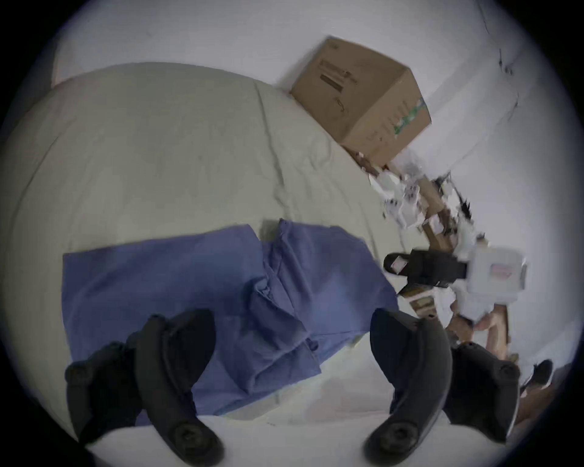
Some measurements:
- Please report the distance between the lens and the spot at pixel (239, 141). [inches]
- 11.4 in, roughly.
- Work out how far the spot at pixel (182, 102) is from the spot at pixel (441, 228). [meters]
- Just about 1.746 m.
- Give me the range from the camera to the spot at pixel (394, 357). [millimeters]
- Maybe 61 mm.
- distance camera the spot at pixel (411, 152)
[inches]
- Its depth is about 39.1 in.
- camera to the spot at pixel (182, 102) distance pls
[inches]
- 10.5 in.
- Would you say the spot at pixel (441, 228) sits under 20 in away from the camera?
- no
